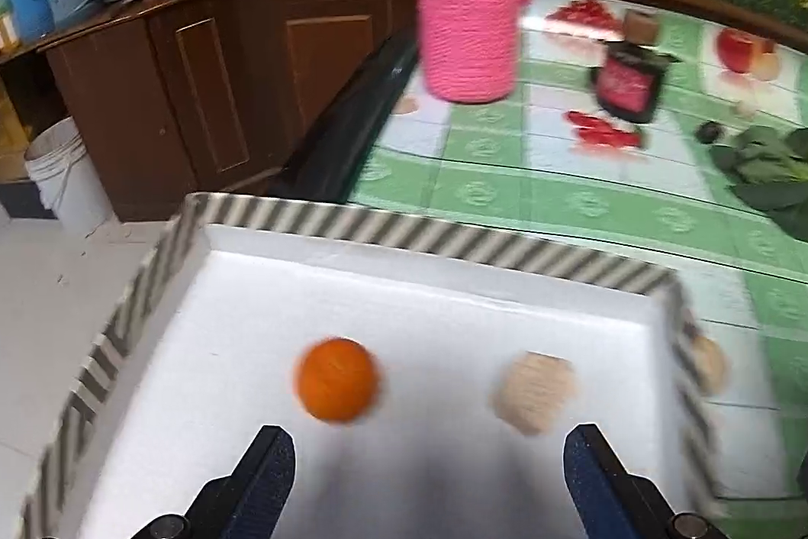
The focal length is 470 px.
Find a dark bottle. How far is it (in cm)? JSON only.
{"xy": [631, 74], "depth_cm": 31.0}
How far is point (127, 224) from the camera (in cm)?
141.6
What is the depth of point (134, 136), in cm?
113.4
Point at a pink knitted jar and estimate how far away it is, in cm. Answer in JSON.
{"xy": [470, 26], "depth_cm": 29.1}
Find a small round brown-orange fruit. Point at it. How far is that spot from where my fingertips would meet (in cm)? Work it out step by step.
Where the fingertips would meet: pixel (427, 431), depth ≈ 13.1 cm
Small round brown-orange fruit: pixel (334, 378), depth ≈ 15.7 cm
Ahead = object depth − fingertip depth = 15.7 − 13.1 = 2.6 cm
Right of the fingertips ≈ -3.2 cm
Down from the fingertips ≈ -1.1 cm
Total distance = √(ahead² + right² + down²) = √(2.6² + (-3.2)² + (-1.1)²) = 4.3 cm
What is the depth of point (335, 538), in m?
0.14
